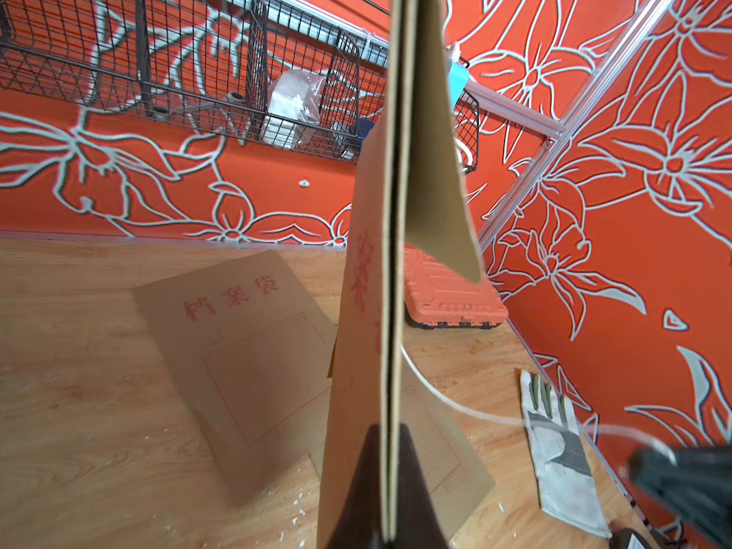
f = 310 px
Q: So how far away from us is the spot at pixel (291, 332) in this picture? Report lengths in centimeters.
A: Roughly 53.7 centimeters from the viewpoint.
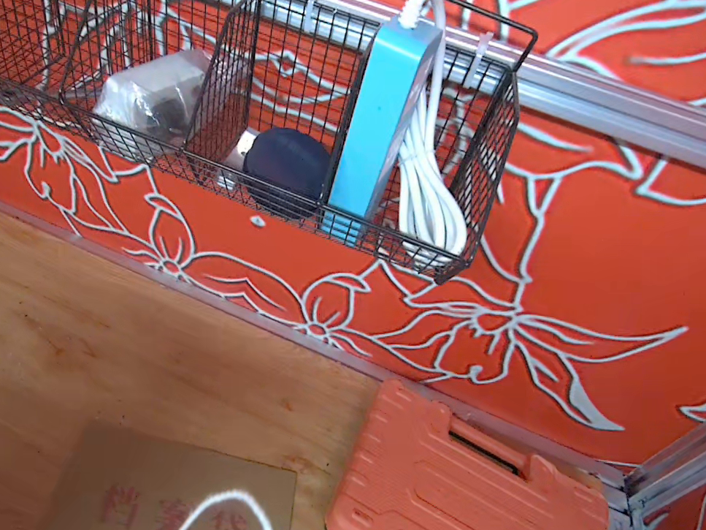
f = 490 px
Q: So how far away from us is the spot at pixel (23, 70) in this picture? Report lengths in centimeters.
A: Roughly 54.5 centimeters from the viewpoint.
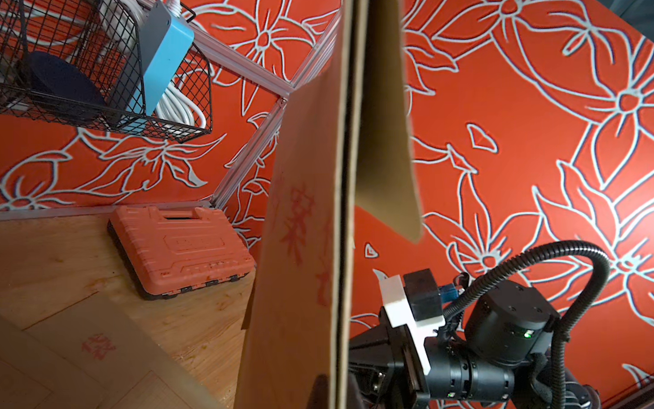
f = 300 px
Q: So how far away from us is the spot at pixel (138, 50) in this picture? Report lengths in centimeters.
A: Roughly 36.8 centimeters from the viewpoint.
